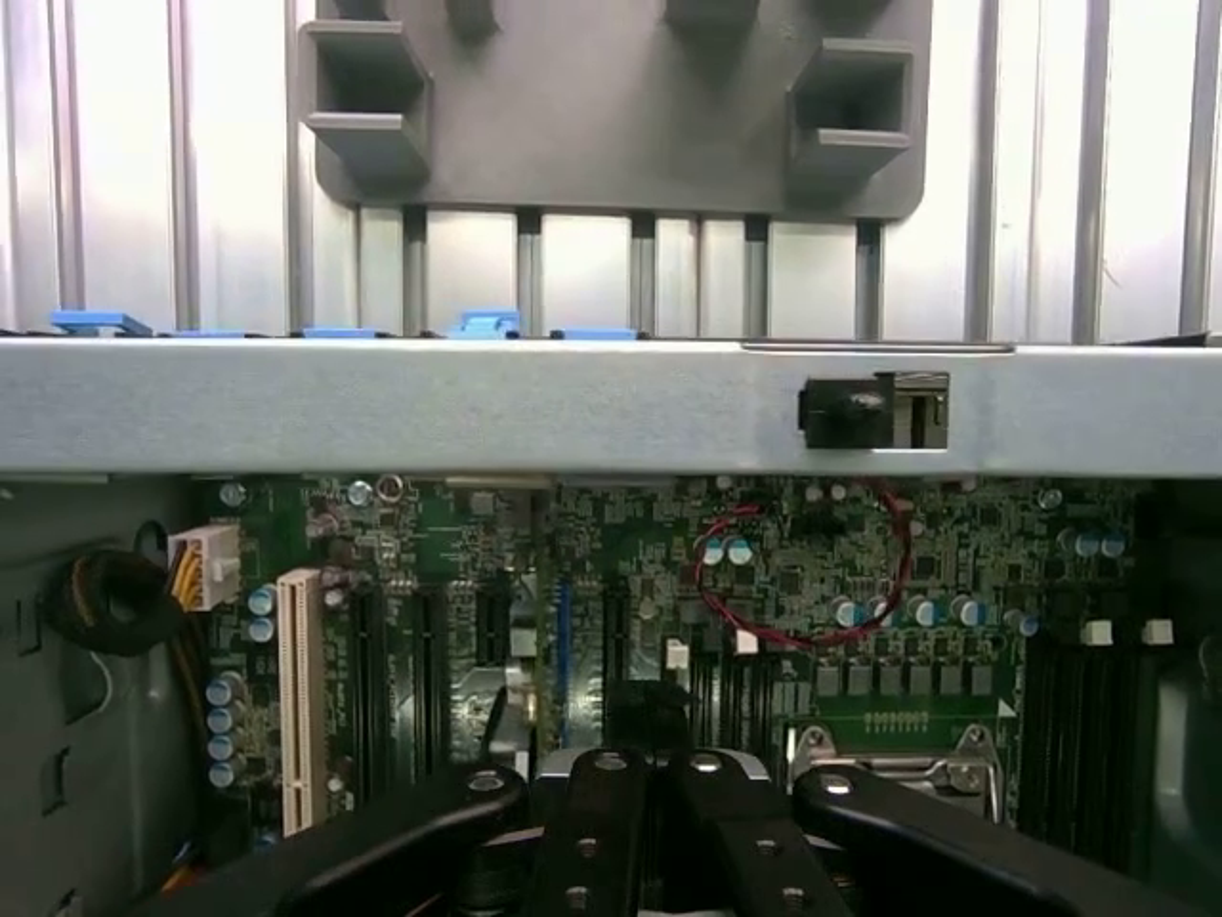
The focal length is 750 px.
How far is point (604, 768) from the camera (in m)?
0.11
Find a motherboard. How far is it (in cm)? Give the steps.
Location: (405, 610)
Opposite edges: (211, 661), (1112, 637)
Size in the image = √((1112 - 211)² + (661 - 637)²) = 901 px
Real size ≈ 29.1 cm
Depth = focal length × real size / size in the image = 750 × 29.1 / 901 = 24.2 cm
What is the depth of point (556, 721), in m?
0.25
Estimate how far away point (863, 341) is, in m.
0.27
